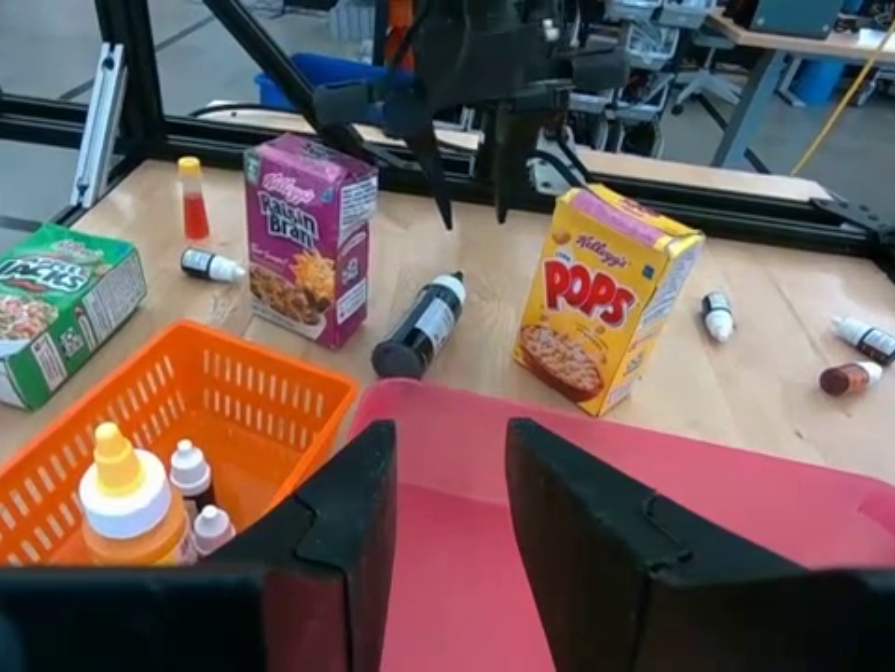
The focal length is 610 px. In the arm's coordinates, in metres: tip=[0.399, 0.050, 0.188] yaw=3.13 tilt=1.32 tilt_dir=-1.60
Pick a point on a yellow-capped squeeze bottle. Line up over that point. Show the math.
Yellow-capped squeeze bottle: pixel (127, 495)
Where the gripper would land: below the picture
Error right in the picture ≈ -0.092 m
Error up in the picture ≈ 0.051 m
Picture right, in the arm's axes = (cos(yaw), sin(yaw)) = (cos(3.13), sin(3.13)) = (-1.000, 0.012)
Picture up, in the arm's axes = (-sin(yaw), cos(yaw)) = (-0.012, -1.000)
Move = error right × picture right + error up × picture up = -0.092 × (-1.000, 0.012) + 0.051 × (-0.012, -1.000) = (0.091, -0.052) m
New position = tip + move = (0.399, 0.050) + (0.091, -0.052) = (0.490, -0.002) m
Length of the move = √(0.091² + (-0.052)²) = 0.105 m
Lined up to begin with (within 0.02 m)? 0.105 ≥ 0.02, so no
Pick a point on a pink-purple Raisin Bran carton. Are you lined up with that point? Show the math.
Pink-purple Raisin Bran carton: pixel (304, 236)
Where the gripper would land: below the picture
Error right in the picture ≈ -0.059 m
Error up in the picture ≈ 0.254 m
Picture right, in the arm's axes = (cos(yaw), sin(yaw)) = (cos(3.13), sin(3.13)) = (-1.000, 0.012)
Picture up, in the arm's axes = (-sin(yaw), cos(yaw)) = (-0.012, -1.000)
Move = error right × picture right + error up × picture up = -0.059 × (-1.000, 0.012) + 0.254 × (-0.012, -1.000) = (0.056, -0.255) m
New position = tip + move = (0.399, 0.050) + (0.056, -0.255) = (0.455, -0.205) m
Length of the move = √(0.056² + (-0.255)²) = 0.261 m
Lined up (within 0.02 m)? 0.261 ≥ 0.02, so no
